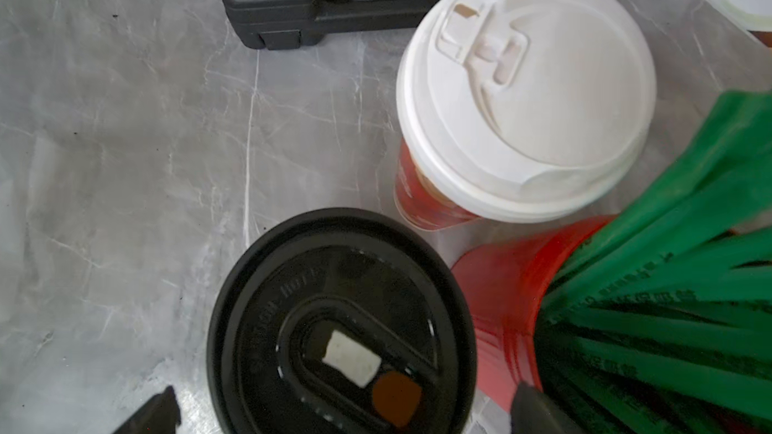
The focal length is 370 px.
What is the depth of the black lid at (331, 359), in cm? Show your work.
Actual size ≈ 8.6 cm
Opposite edges: (207, 359), (475, 359)
Size in the image = 475 − 207 = 268 px
Distance = focal length × actual size / size in the image = 370 × 8.6 / 268 = 11.9 cm
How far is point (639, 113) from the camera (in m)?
0.123
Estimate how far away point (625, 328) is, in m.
0.168
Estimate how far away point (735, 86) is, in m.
0.310
